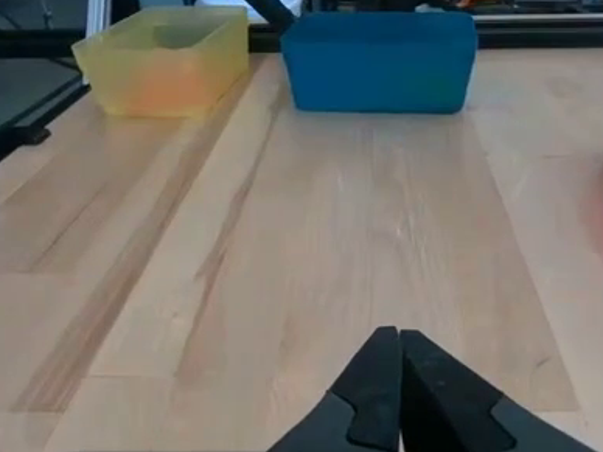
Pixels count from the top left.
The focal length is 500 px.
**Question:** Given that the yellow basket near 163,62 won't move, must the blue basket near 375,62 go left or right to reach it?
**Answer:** left

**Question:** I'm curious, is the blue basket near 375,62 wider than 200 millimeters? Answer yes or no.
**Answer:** No.

